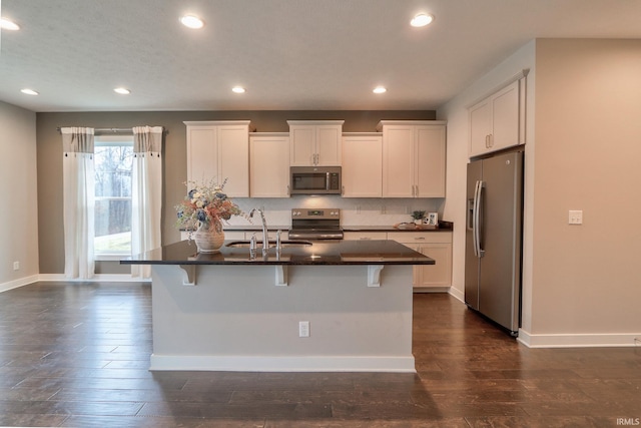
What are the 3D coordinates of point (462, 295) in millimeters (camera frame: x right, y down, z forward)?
(1867, 1069, 3973)

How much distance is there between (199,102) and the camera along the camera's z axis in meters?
4.42

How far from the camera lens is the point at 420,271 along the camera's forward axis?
432 centimetres

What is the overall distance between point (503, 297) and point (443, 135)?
250 centimetres

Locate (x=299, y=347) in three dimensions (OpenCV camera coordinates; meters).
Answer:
(-0.16, 1.03, 2.32)

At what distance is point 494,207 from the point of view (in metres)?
3.09

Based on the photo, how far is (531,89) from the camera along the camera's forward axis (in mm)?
2715

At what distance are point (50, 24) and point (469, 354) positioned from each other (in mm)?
4396

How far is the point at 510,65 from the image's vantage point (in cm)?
299

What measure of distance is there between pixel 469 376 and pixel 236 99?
4.16 m

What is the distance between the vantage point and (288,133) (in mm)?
4543

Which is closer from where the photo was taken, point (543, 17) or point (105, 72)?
point (543, 17)

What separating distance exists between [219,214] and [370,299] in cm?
132

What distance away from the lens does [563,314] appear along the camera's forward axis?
2.71m

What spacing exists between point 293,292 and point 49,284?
15.4 feet

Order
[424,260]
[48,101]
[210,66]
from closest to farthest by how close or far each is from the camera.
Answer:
[424,260], [210,66], [48,101]

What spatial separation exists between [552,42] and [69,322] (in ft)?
17.9

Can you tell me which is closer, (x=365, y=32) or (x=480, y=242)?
(x=365, y=32)

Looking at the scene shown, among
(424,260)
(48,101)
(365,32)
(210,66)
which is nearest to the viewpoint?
(424,260)

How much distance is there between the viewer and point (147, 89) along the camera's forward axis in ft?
12.7

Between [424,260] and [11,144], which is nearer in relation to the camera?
[424,260]

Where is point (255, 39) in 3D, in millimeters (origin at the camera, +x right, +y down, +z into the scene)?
(-569, -1536, 2658)

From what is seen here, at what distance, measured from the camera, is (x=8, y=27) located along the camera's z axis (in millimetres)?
2475
